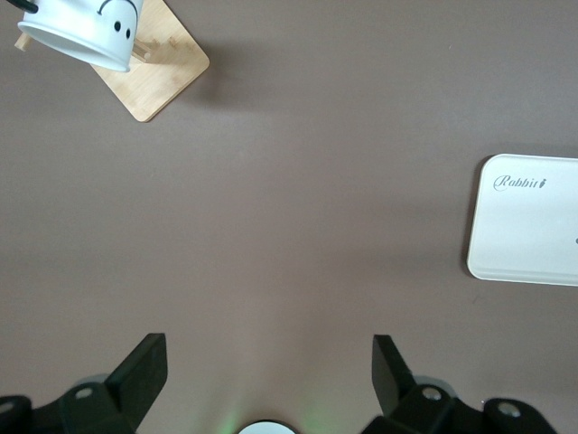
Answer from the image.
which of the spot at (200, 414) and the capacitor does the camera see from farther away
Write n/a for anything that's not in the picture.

n/a

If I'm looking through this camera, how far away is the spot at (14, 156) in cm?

approx. 61.7cm

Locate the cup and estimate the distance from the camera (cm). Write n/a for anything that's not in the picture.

(83, 33), 30.9cm

